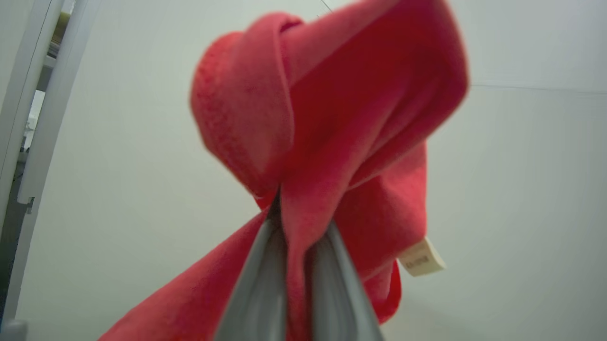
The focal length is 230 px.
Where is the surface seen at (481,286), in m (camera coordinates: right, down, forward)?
(0.614, 0.405, 0.761)

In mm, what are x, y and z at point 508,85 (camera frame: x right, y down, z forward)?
(699, -280, 752)

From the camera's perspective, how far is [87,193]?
0.46 m

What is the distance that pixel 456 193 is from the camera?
2.439 feet

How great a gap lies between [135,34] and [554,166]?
3.769 feet

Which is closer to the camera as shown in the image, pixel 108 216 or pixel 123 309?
pixel 108 216

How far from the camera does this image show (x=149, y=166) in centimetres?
53.4

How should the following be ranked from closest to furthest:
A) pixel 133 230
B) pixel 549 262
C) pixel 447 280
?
pixel 133 230, pixel 549 262, pixel 447 280

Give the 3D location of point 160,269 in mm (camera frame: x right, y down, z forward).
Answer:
(-381, 274, 614)

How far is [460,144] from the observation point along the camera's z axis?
76.4 cm

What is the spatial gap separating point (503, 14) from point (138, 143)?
110.7 cm

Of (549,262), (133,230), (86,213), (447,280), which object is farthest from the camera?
(447,280)

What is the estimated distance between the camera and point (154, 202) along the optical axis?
1.838 feet

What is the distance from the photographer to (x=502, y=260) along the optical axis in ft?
2.42

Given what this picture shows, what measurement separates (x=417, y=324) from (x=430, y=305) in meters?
0.08

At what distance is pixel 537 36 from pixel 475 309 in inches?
35.83

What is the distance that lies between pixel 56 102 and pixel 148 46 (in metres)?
0.20

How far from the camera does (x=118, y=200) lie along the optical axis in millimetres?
503

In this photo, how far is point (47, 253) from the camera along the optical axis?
0.43 meters

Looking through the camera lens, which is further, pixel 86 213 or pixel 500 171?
pixel 500 171

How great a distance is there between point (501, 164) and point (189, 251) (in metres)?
1.00

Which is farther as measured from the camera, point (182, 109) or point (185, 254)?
point (185, 254)

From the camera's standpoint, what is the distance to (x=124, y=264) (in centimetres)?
54.5
